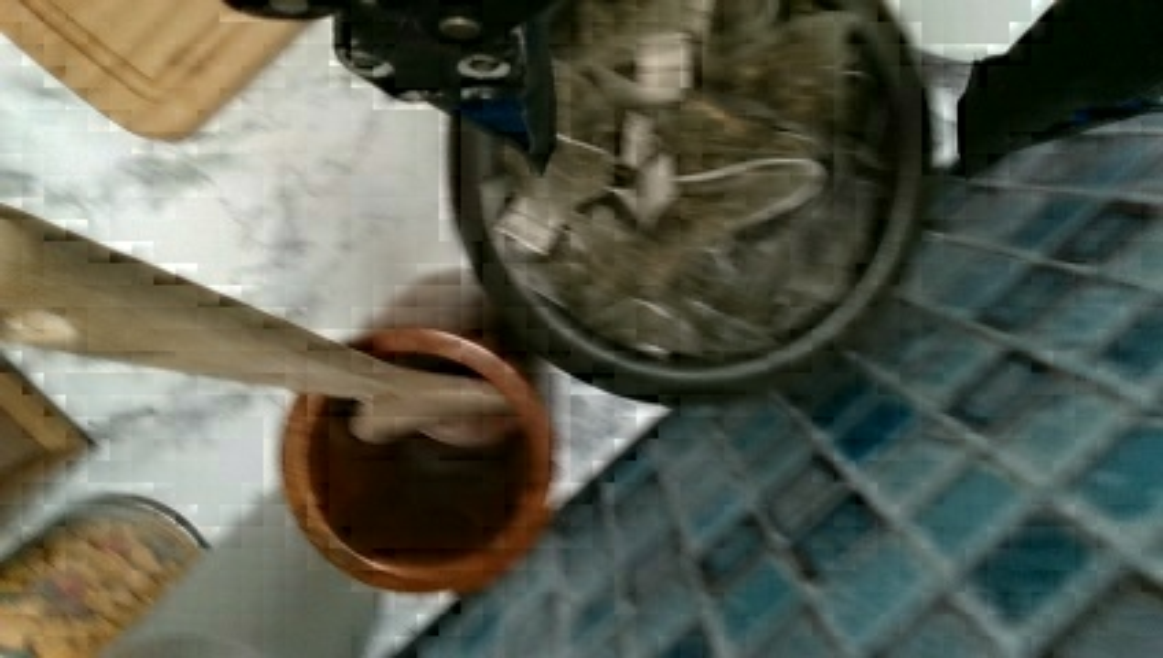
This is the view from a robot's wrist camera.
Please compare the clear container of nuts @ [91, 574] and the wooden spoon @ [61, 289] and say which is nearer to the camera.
wooden spoon
